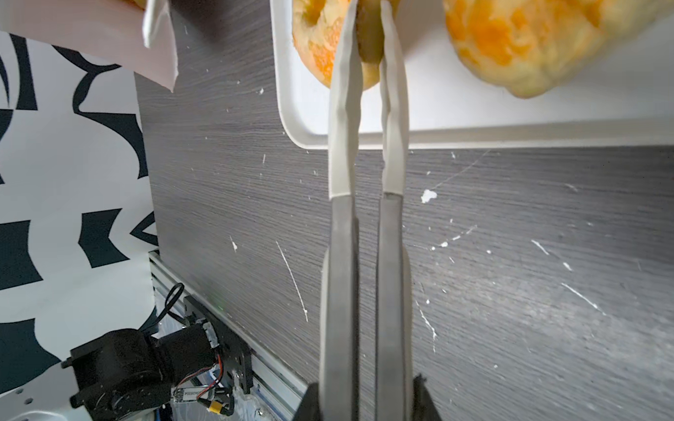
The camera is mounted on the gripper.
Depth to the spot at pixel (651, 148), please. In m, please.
0.115 m

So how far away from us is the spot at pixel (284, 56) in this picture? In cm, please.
26.4 cm

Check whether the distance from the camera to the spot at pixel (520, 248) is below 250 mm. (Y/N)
Y

